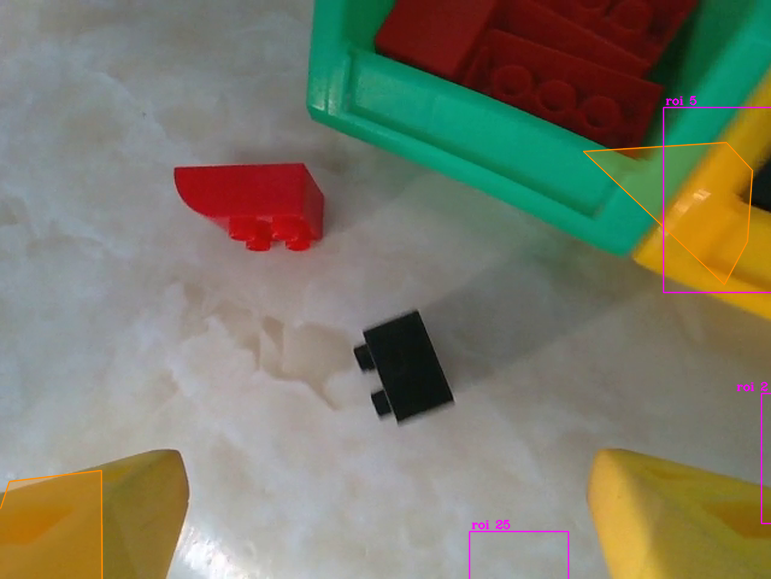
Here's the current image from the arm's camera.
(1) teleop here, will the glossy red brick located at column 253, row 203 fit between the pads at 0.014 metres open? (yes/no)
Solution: no
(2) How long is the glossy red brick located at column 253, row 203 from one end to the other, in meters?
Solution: 0.048
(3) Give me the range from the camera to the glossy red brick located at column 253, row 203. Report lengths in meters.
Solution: 0.163
